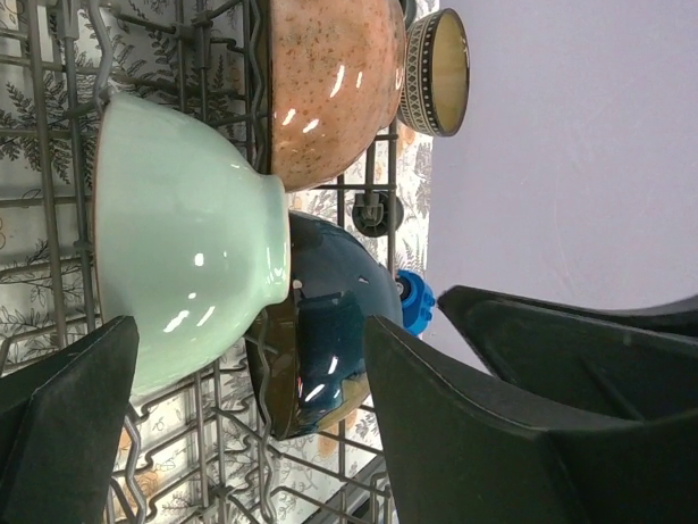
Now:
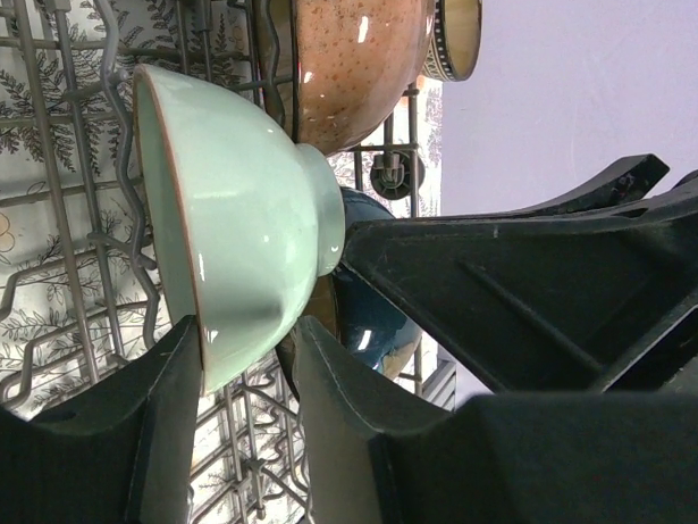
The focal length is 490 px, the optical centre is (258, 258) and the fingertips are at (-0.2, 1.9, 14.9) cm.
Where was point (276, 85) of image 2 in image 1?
[259, 119]
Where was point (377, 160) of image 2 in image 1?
[358, 198]
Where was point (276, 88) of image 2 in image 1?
[259, 121]
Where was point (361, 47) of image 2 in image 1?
[330, 87]
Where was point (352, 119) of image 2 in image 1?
[323, 153]
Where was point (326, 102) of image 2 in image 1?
[298, 135]
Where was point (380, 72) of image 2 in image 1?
[349, 111]
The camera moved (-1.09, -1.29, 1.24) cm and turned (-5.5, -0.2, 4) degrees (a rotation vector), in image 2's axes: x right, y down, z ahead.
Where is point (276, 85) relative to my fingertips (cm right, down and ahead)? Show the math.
Same point in image 1: (259, 119)
Lens distortion: small
With the camera's turn undone = (259, 119) rotated by (5.5, 0.2, -4) degrees = (249, 67)
Parallax in x = 249 - 276 = -27 px
Pixels from centre = 249 - 258 = -9 px
Depth = (focal length · move right - pixels from centre · move ahead) / parallax = (490 · (-1.09) - (-9) · 1.24) / (-27) = (-534.1 - (-11.16)) / (-27) = -522.94 / (-27) = 19.4 cm
Right of the camera = (x - centre x) · depth / focal length = (276 - 258) · 19.4 / 490 = 0.7 cm
Down from the camera = (y - centre y) · depth / focal length = (85 - 258) · 19.4 / 490 = -6.8 cm
From the fingertips = (right, down, depth) - fingertips = (0.7, -6.8, 19.4) - (-0.2, 1.9, 14.9) = (0.9, -8.7, 4.5) cm
Between the fingers? no
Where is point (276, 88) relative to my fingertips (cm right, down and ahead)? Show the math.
Same point in image 1: (259, 121)
Lens distortion: small
With the camera's turn undone = (259, 121) rotated by (5.5, 0.2, -4) degrees = (249, 69)
Parallax in x = 249 - 276 = -27 px
Pixels from centre = 249 - 258 = -9 px
Depth = (focal length · move right - pixels from centre · move ahead) / parallax = (490 · (-1.09) - (-9) · 1.24) / (-27) = (-534.1 - (-11.16)) / (-27) = -522.94 / (-27) = 19.4 cm
Right of the camera = (x - centre x) · depth / focal length = (276 - 258) · 19.4 / 490 = 0.7 cm
Down from the camera = (y - centre y) · depth / focal length = (88 - 258) · 19.4 / 490 = -6.7 cm
From the fingertips = (right, down, depth) - fingertips = (0.7, -6.7, 19.4) - (-0.2, 1.9, 14.9) = (0.9, -8.6, 4.5) cm
Between the fingers? no
